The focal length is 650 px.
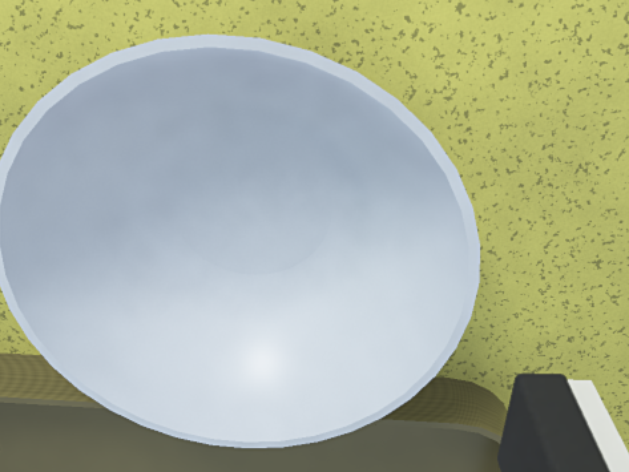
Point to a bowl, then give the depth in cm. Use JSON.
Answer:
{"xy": [234, 241], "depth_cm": 22.9}

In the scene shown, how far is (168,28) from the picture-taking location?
0.195 meters

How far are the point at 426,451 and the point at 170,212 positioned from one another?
15.1 cm

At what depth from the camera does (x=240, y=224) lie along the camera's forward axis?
226 millimetres

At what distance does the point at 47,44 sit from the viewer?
19.9 centimetres

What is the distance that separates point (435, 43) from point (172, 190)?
9.9 cm

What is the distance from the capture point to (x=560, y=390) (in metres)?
0.093

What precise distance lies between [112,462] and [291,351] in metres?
0.119

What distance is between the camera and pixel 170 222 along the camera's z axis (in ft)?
0.743

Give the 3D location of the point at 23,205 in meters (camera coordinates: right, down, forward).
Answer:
(-0.084, -0.009, 0.186)

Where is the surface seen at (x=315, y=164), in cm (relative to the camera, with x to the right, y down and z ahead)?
(0.0, -2.4, 21.2)

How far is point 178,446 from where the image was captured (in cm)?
28.8

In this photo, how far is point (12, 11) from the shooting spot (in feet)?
0.636

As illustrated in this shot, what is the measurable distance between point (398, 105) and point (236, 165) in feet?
0.243

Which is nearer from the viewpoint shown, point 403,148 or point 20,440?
point 403,148

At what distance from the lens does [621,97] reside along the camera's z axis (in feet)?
0.659
